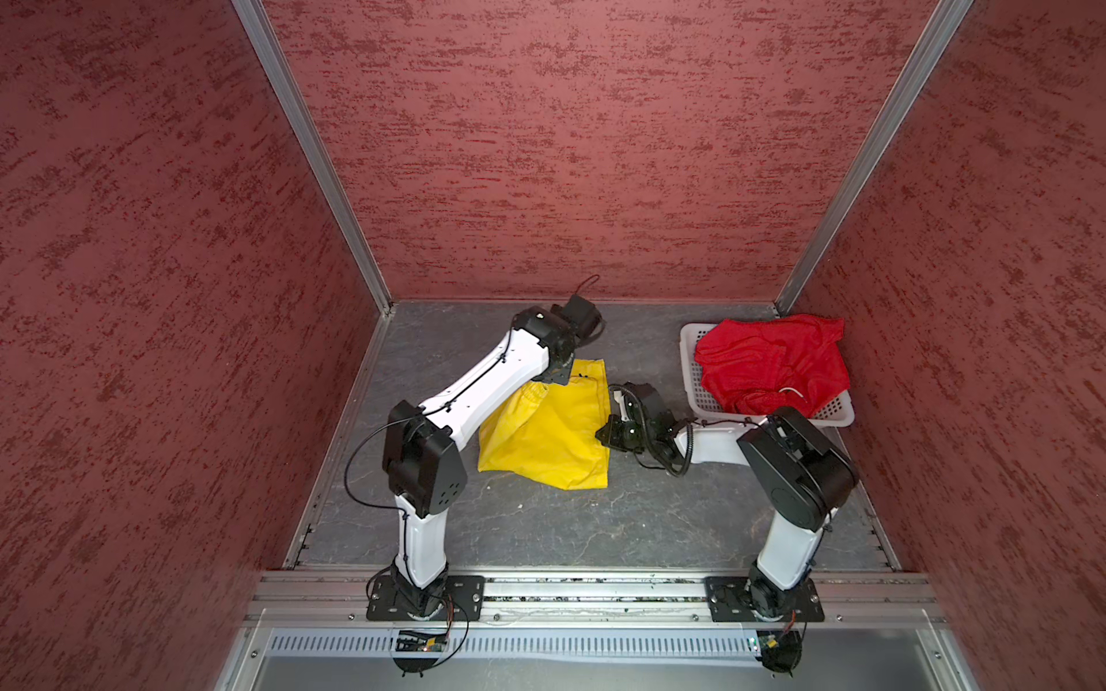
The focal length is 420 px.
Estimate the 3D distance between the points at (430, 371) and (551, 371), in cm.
50.7
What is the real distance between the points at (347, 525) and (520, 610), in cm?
38.4
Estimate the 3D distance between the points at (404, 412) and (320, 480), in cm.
61.9
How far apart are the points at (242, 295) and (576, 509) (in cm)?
73.5
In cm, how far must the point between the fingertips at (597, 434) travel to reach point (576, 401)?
9.6
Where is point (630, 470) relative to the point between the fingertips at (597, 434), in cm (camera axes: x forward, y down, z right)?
-4.7, 6.8, 6.9
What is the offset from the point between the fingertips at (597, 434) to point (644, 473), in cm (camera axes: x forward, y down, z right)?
-5.0, 7.5, 10.0
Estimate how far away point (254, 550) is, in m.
0.752
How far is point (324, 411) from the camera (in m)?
0.972
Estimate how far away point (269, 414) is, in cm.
78.3
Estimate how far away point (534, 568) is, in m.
0.797
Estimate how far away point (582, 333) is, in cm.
68.2
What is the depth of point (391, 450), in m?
0.508
